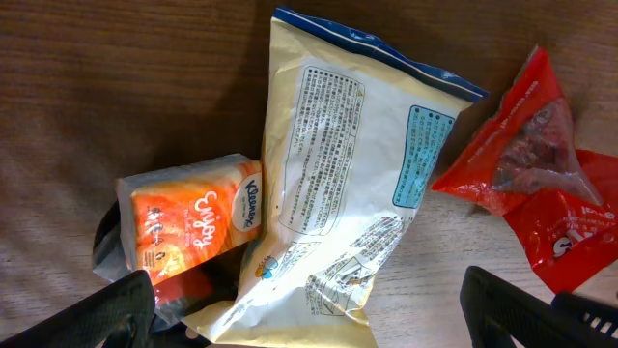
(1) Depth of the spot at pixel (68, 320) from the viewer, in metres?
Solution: 0.06 metres
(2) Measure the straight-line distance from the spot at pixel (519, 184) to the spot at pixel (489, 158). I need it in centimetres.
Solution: 3 centimetres
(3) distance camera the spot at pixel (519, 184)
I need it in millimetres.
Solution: 225 millimetres
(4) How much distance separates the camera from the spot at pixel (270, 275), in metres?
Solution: 0.17 metres
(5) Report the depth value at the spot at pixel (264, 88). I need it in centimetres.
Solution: 19 centimetres
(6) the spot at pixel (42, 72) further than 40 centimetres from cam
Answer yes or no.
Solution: no
